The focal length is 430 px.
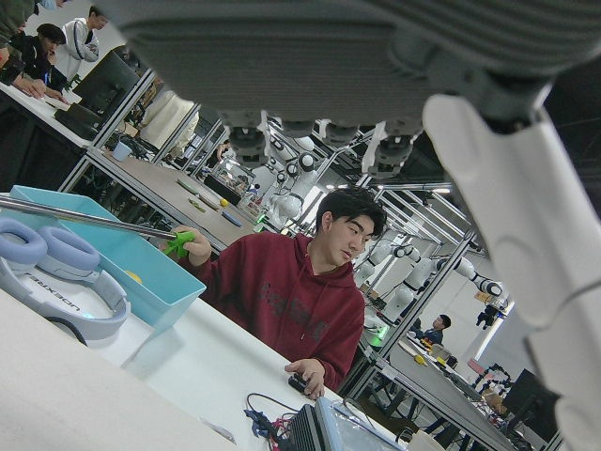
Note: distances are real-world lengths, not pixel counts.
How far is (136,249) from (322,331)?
2.095ft

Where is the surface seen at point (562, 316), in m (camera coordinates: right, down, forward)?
(0.055, 0.019, 0.091)

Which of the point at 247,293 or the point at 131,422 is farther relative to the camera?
the point at 247,293

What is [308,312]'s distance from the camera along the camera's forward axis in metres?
1.298

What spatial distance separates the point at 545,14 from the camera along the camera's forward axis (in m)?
0.065

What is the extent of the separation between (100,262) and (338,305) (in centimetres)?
81.4

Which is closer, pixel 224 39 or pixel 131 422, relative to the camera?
pixel 224 39

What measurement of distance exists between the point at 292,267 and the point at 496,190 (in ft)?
4.067

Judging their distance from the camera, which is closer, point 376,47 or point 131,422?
point 376,47

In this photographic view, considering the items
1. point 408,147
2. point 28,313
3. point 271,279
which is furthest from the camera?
point 271,279

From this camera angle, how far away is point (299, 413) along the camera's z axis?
812 millimetres

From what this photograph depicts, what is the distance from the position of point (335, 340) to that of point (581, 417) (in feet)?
4.223

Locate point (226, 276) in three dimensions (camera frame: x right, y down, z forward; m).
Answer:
(-0.231, 0.163, 1.336)

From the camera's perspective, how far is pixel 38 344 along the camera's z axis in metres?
0.424

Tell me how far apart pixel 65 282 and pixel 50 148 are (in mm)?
1873

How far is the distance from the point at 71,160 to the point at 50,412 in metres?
2.066

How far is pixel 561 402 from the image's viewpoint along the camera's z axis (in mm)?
101

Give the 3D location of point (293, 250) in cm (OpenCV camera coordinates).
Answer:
(-2.6, 8.3, 135.0)

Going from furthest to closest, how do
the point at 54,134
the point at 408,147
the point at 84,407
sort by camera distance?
the point at 54,134
the point at 84,407
the point at 408,147

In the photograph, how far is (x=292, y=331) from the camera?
1.290m

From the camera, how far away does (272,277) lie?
129.9cm

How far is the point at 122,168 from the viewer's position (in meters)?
2.152

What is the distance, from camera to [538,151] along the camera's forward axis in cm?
7.9
